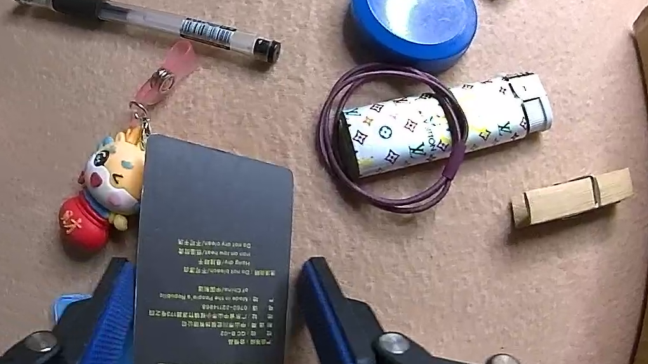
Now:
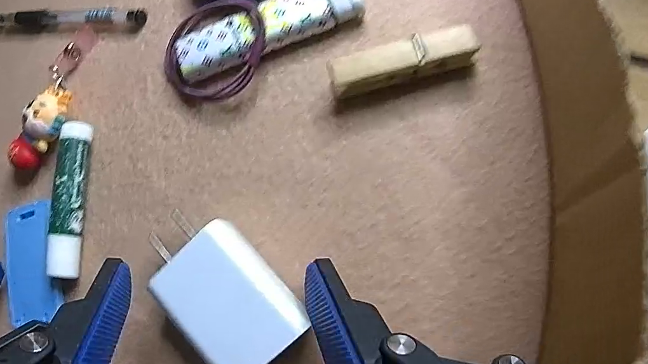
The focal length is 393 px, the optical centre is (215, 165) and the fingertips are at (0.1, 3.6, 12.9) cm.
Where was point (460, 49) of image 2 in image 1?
[622, 196]
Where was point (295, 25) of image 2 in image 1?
[494, 131]
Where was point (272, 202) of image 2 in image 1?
[440, 337]
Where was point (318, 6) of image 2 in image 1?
[515, 112]
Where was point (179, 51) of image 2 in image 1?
[353, 132]
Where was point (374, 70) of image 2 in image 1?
[563, 210]
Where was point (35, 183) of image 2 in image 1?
[101, 265]
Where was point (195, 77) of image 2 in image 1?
[370, 172]
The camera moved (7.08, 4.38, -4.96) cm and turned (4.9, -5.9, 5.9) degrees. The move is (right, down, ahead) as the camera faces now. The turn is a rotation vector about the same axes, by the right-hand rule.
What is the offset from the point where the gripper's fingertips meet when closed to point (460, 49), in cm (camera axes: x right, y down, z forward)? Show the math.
In image 1: (622, 196)
Lens distortion: too large to triangulate
Depth ≈ 11.8 cm
Right of the camera ≈ 8.9 cm
Down from the camera ≈ -4.2 cm
From the fingertips = (right, down, depth) - fingertips = (8.9, -4.2, 11.8) - (0.1, 3.6, 12.9) = (8.8, -7.8, -1.1) cm
Would closing now pinch that exact spot? no
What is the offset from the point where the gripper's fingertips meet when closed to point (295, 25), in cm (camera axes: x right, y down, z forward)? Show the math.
In image 1: (494, 131)
Lens distortion: too large to triangulate
Depth ≈ 14.8 cm
Right of the camera ≈ 3.2 cm
Down from the camera ≈ -5.6 cm
From the fingertips = (right, down, depth) - fingertips = (3.2, -5.6, 14.8) - (0.1, 3.6, 12.9) = (3.1, -9.2, 1.9) cm
Would closing now pinch that exact spot? no
